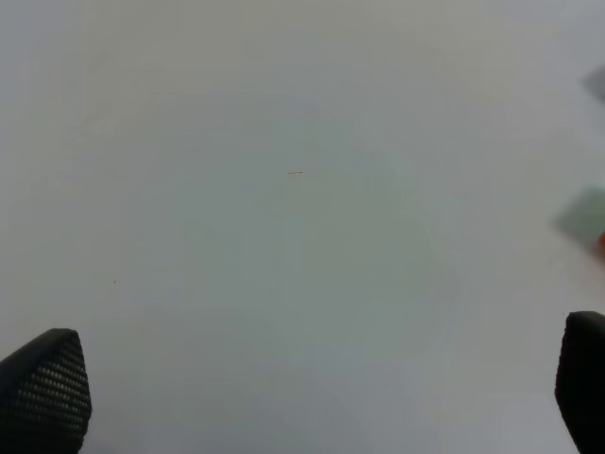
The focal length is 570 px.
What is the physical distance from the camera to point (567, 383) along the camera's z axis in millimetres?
117

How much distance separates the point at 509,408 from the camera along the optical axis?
0.36 m

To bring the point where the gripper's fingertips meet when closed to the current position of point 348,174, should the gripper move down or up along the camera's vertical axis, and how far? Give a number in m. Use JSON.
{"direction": "up", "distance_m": 0.070}

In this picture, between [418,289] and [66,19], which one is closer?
[418,289]

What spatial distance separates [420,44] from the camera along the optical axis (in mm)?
536

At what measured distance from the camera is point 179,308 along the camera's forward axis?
390 mm

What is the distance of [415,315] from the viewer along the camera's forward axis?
0.39 m

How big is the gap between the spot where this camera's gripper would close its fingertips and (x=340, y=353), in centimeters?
26.4

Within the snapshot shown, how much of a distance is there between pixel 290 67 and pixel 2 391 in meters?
0.46

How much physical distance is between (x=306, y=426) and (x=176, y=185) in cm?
20.4

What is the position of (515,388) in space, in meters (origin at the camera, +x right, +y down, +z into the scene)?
(0.133, 0.101, 0.369)

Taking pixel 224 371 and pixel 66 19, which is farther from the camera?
pixel 66 19

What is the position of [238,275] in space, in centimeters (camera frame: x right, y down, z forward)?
(-4.7, 3.3, 40.5)

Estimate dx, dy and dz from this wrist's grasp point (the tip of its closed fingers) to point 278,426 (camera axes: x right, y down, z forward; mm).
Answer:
(-20, 92, 232)

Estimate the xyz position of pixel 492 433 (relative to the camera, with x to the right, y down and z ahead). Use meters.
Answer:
(0.114, 0.125, 0.354)

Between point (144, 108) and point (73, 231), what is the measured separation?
12.5 centimetres

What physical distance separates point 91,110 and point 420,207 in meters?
0.28

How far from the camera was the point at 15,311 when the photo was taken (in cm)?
38.6

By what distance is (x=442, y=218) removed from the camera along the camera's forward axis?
0.43 meters

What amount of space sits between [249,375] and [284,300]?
0.184ft

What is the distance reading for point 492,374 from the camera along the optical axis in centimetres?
37.3

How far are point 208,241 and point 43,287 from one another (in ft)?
0.38

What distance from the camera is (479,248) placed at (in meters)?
0.42

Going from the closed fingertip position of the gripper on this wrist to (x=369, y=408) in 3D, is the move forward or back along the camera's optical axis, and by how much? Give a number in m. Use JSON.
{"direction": "forward", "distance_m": 0.240}
